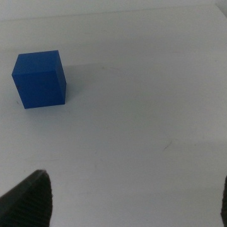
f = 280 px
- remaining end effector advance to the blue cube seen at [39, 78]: 0.234 m
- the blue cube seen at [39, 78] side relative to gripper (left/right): left
